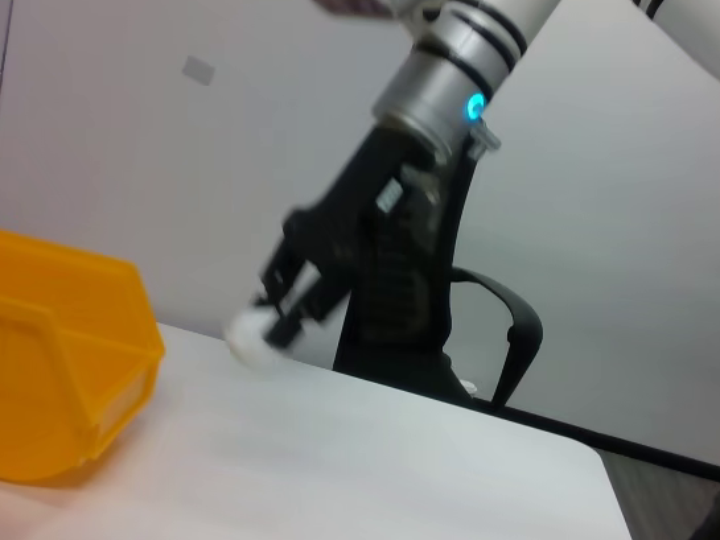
Seen from the camera, the spot at (626,267) lies at a depth of 2450 millimeters.
In camera coordinates, the spot at (119,157) has a depth of 831 millimeters.
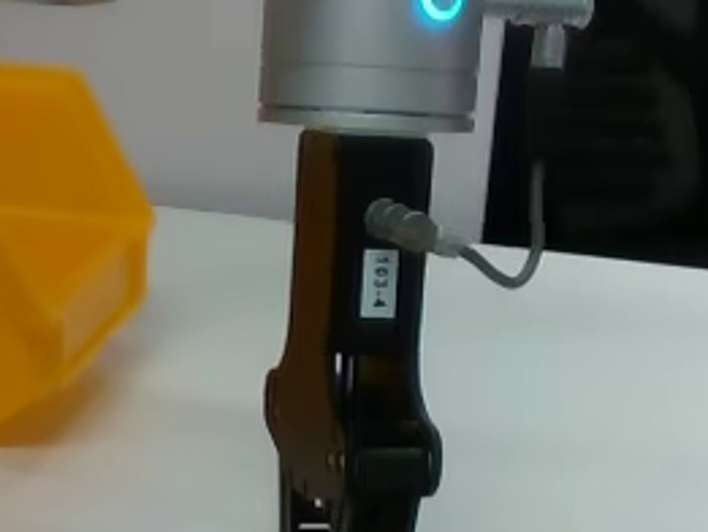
Seen from the camera, the spot at (451,77) lies at a depth of 385 millimeters.
In camera coordinates, the spot at (391,308) has a depth of 387 millimeters.
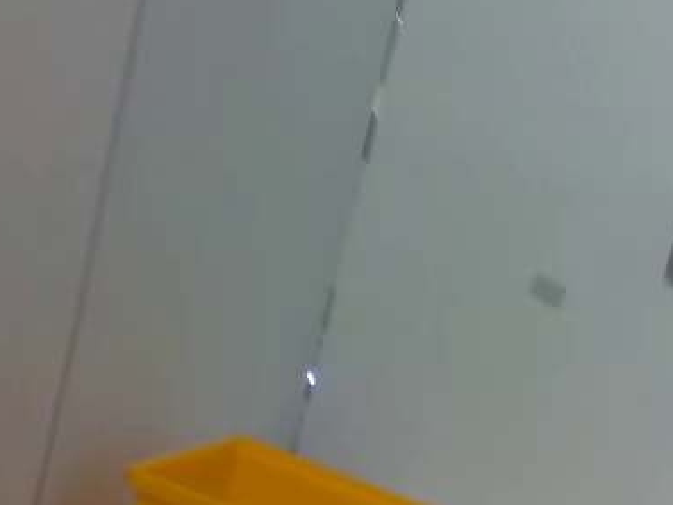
Seen from the camera, the spot at (150,161) lies at a depth of 679 millimeters.
In camera coordinates, the spot at (495,429) has a depth of 964 millimeters.
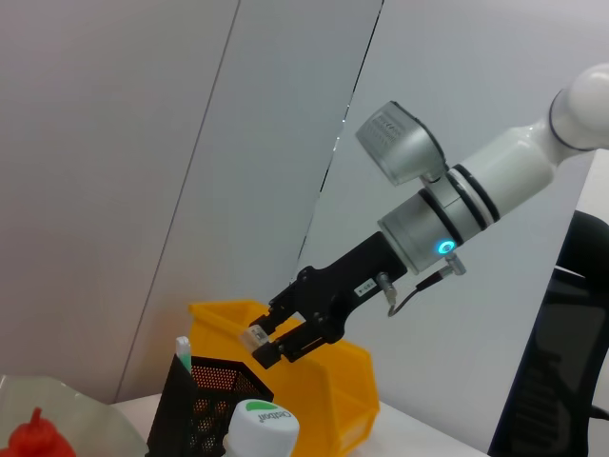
Seen from the camera, the spot at (372,50) lies at a depth of 1008 millimeters.
In camera coordinates, the spot at (92,389) has a depth of 641 millimeters.
